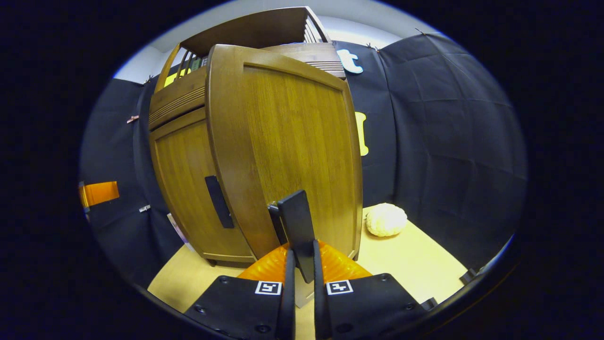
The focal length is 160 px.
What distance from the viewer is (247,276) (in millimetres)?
72

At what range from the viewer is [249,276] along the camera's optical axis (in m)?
0.07

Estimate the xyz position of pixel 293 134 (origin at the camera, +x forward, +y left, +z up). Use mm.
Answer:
(150, 10, 46)

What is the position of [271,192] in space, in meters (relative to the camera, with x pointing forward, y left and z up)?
(0.135, 0.029, -0.020)

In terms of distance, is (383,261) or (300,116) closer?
(300,116)

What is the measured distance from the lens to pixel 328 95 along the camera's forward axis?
188mm

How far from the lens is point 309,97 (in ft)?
0.53

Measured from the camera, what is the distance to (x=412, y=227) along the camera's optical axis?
1.333ft

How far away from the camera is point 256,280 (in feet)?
0.23

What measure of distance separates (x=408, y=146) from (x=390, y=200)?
42.9 centimetres

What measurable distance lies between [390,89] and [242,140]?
0.91m

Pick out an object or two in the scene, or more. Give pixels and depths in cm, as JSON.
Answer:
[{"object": "door panel", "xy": [292, 156], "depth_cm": 15.2}]

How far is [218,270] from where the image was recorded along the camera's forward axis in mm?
350

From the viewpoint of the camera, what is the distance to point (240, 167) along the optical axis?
104 mm

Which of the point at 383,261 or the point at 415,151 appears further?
the point at 415,151

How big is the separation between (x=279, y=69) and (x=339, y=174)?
0.584 ft

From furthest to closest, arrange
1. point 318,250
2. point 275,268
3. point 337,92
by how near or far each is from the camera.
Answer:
point 337,92
point 318,250
point 275,268

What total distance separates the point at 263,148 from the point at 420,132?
922 millimetres
